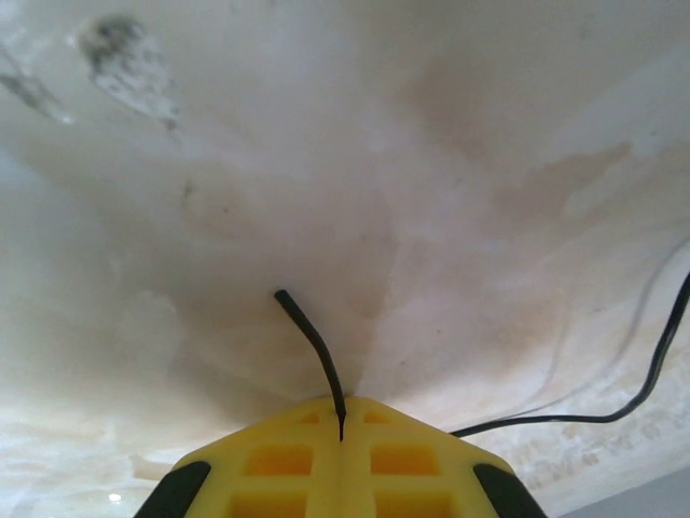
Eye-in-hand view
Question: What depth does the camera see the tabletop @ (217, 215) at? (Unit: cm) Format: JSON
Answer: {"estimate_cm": 4.7}

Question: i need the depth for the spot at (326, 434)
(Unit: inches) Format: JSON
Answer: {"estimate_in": 2.9}

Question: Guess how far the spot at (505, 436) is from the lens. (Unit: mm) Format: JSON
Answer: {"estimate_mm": 139}

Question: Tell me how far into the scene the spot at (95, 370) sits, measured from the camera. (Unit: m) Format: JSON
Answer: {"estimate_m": 0.062}

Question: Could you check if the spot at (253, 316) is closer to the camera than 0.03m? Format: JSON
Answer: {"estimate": false}

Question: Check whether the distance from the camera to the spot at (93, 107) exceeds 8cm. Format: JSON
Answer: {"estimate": false}

